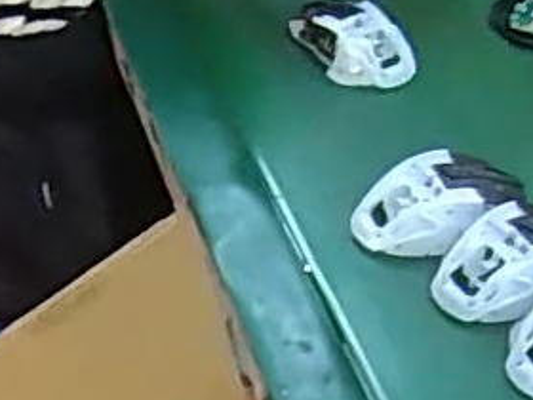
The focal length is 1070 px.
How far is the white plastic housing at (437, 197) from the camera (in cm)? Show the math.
Edges: (365, 250), (487, 163)
Real size ≈ 9.6 cm
Size in pixels = sqrt((487 - 365)^2 + (250 - 163)^2) = 150 px
Depth = focal length * real size / size in pixels = 1070 * 9.6 / 150 = 68.5 cm
